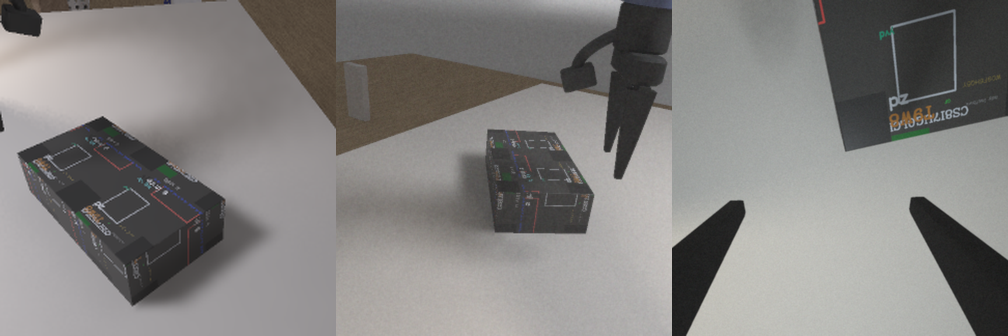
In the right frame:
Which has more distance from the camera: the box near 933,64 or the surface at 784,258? surface at 784,258
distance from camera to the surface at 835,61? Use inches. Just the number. 5.4
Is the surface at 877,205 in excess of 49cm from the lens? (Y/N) N
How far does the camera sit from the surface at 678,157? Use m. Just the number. 0.226
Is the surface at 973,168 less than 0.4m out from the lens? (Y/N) Y
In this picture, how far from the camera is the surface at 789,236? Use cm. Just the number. 27.1
